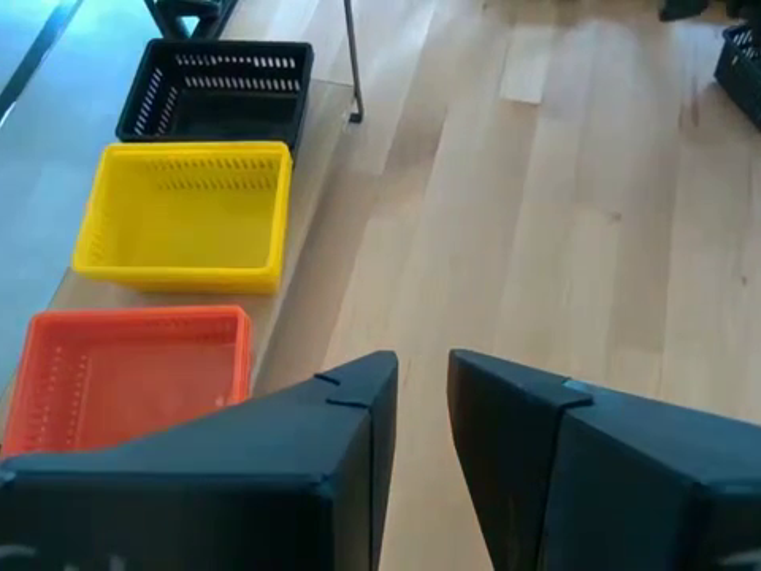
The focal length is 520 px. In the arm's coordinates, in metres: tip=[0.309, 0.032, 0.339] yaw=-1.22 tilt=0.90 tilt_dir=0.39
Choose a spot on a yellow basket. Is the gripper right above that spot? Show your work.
Yellow basket: at (183, 232)
Spot straight below the gripper: (410, 544)
Offset right in the picture ≈ -0.191 m
Offset up in the picture ≈ 0.235 m
Picture right, in the arm's axes = (cos(yaw), sin(yaw)) = (cos(-1.22), sin(-1.22)) = (0.344, -0.939)
Picture up, in the arm's axes = (-sin(yaw), cos(yaw)) = (0.939, 0.344)
Move = offset right * picture right + offset up * picture up = -0.191 * (0.344, -0.939) + 0.235 * (0.939, 0.344) = (0.155, 0.260) m
New position = tip + move = (0.309, 0.032) + (0.155, 0.260) = (0.464, 0.292) m
Distance to move = sqrt(0.155^2 + 0.260^2) = 0.303 m
Lined up (within 0.02 m)? 0.303 >= 0.02, so no
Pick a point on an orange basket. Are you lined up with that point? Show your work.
Orange basket: at (129, 371)
Spot straight below the gripper: (410, 544)
Offset right in the picture ≈ -0.215 m
Offset up in the picture ≈ 0.113 m
Picture right, in the arm's axes = (cos(yaw), sin(yaw)) = (cos(-1.22), sin(-1.22)) = (0.344, -0.939)
Picture up, in the arm's axes = (-sin(yaw), cos(yaw)) = (0.939, 0.344)
Move = offset right * picture right + offset up * picture up = -0.215 * (0.344, -0.939) + 0.113 * (0.939, 0.344) = (0.032, 0.241) m
New position = tip + move = (0.309, 0.032) + (0.032, 0.241) = (0.341, 0.273) m
Distance to move = sqrt(0.032^2 + 0.241^2) = 0.243 m
Lined up (within 0.02 m)? 0.243 >= 0.02, so no
